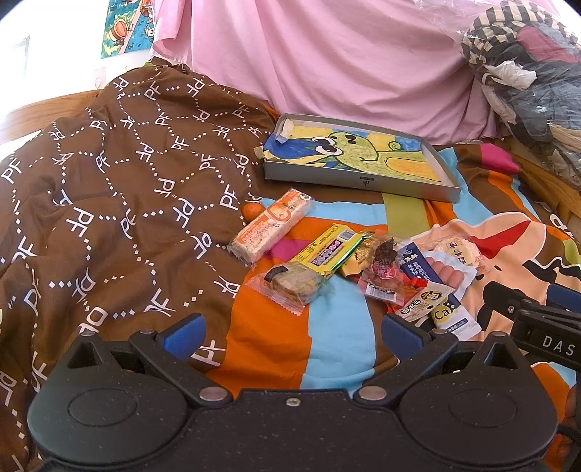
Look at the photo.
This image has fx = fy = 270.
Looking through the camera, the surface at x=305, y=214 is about 15.1 in away.
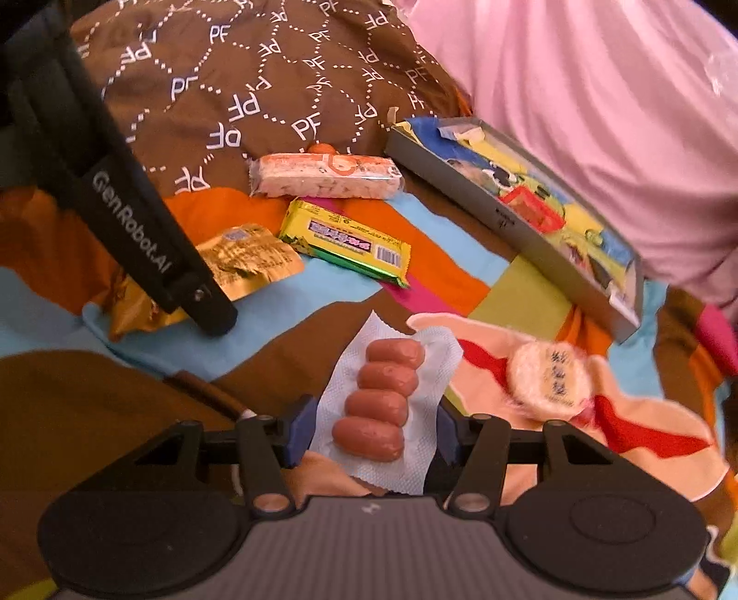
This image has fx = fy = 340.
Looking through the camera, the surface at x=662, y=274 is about 16.4 in away.
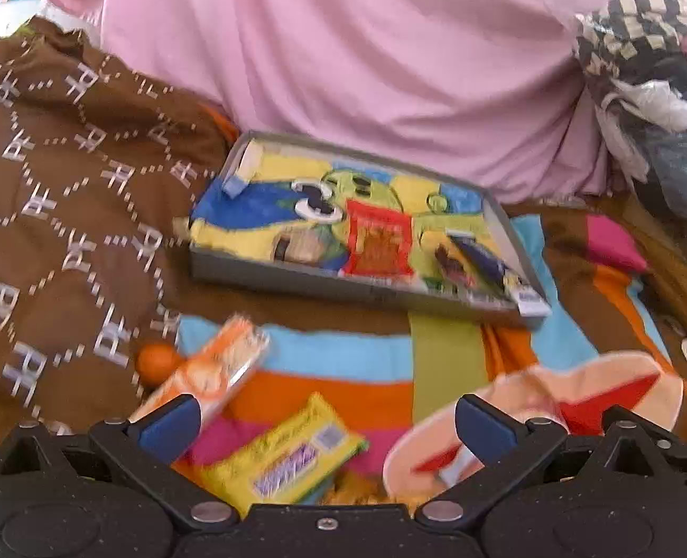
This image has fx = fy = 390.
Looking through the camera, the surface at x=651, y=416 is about 10.8 in away.
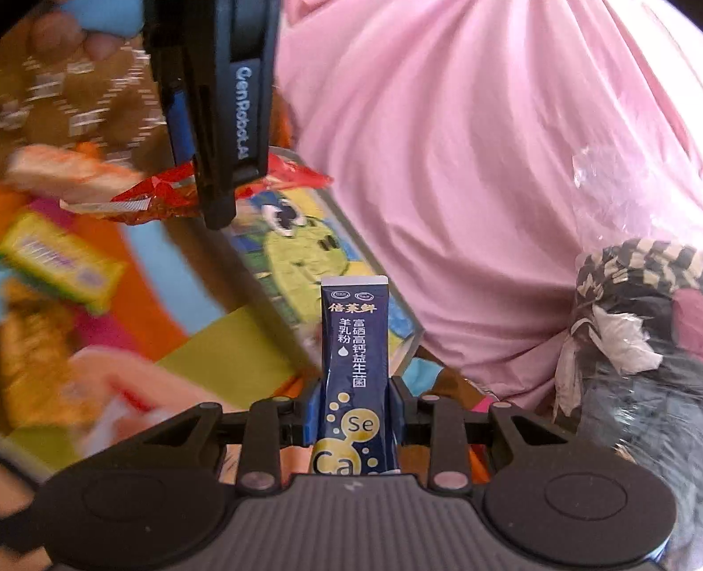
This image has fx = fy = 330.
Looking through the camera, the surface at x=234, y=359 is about 10.1 in away.
